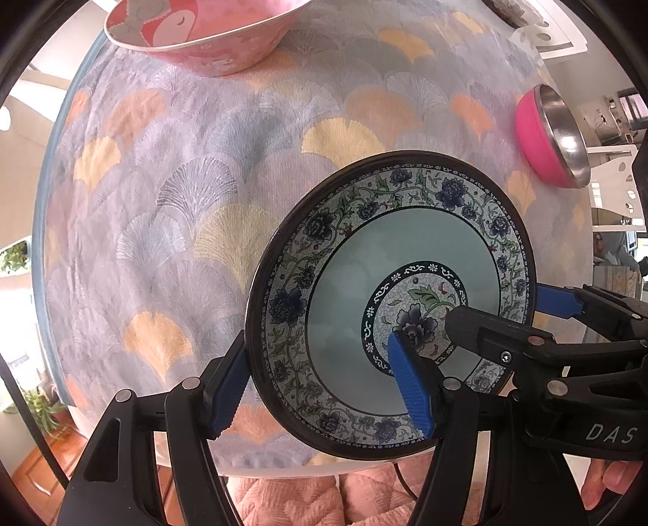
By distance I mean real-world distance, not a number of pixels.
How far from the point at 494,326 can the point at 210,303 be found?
0.468 feet

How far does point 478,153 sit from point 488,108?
6.9 centimetres

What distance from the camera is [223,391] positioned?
7.3 cm

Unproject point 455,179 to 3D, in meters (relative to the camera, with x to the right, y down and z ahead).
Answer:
(0.071, -0.049, 0.112)

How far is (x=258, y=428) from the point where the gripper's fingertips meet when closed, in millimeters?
82

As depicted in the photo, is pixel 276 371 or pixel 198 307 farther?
pixel 198 307

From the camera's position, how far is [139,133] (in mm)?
110

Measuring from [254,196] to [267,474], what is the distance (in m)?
0.20

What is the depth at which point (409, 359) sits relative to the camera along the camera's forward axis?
0.09 metres

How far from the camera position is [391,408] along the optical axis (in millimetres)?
121

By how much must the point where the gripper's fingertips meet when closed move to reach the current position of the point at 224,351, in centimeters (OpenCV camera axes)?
(-5.6, 1.1, 0.1)

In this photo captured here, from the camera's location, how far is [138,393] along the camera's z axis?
0.12 meters

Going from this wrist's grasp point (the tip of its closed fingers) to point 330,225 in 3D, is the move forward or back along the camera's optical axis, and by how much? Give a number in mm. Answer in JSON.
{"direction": "back", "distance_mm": 22}

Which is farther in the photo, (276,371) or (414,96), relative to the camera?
(414,96)

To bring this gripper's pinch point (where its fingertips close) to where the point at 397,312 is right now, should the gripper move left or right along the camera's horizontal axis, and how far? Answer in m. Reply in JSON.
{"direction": "right", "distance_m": 0.038}

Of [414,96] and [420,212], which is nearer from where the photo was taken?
[420,212]

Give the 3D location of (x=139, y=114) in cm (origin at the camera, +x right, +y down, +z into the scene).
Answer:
(-12.3, -10.7, 10.8)

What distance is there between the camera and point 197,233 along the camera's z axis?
0.406 ft

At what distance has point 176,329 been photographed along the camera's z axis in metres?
0.12

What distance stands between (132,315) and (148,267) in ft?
0.11

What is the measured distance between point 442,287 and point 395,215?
47 millimetres

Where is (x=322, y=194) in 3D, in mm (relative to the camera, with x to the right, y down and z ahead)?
(0, -33, 102)

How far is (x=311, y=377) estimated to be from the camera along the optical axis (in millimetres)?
115

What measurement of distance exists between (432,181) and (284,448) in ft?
0.63

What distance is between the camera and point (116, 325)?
11.6cm
